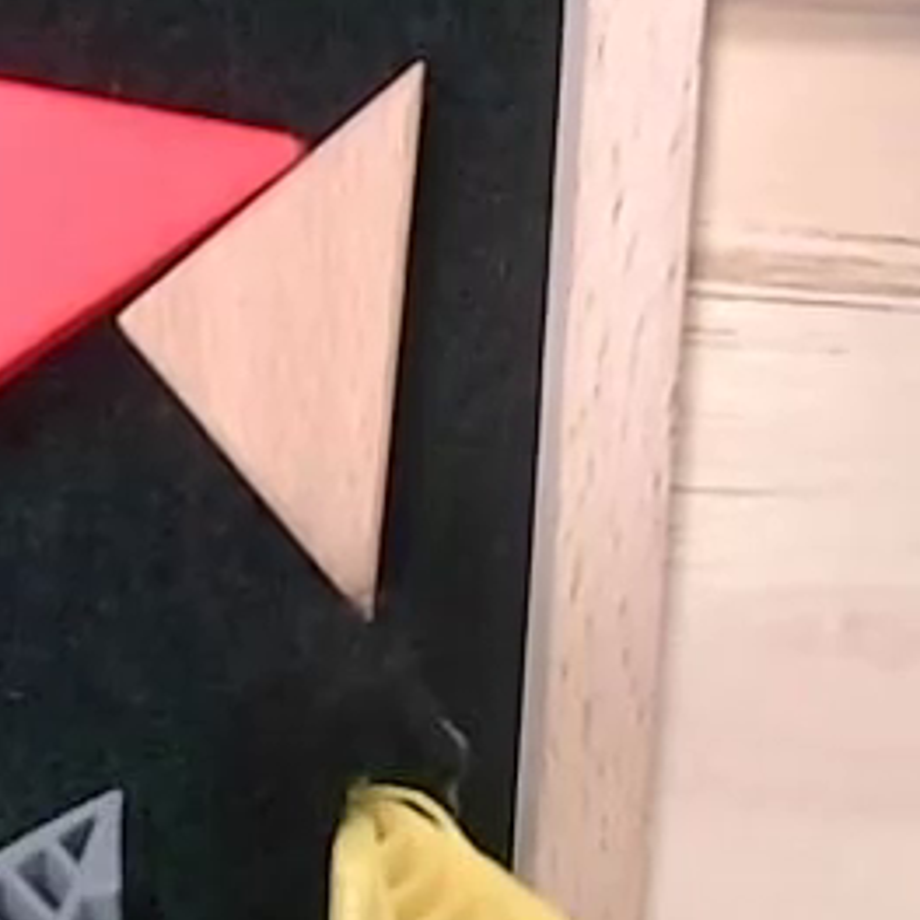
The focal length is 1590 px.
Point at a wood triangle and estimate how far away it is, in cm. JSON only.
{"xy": [299, 348], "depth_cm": 13.6}
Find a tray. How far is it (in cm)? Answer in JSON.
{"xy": [613, 414], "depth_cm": 14.1}
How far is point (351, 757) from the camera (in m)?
0.144
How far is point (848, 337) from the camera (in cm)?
14.4
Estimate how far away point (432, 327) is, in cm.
14.5
